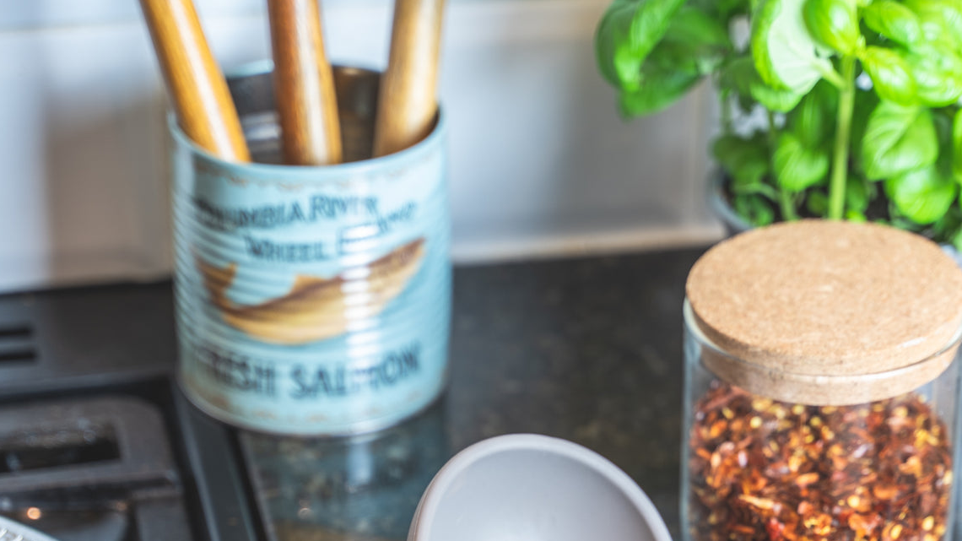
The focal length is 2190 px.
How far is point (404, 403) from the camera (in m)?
0.839
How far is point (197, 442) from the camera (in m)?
0.838
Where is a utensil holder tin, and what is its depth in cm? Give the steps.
Location: (311, 274)
Edge pixels: (318, 434), (336, 68)
Size in pixels = √((336 - 318)² + (434 - 68)²) = 366 px
True size ≈ 13.4 cm
Distance from the camera = focal length × true size / size in pixels = 2190 × 13.4 / 366 = 80.2 cm
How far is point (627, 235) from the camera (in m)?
0.961
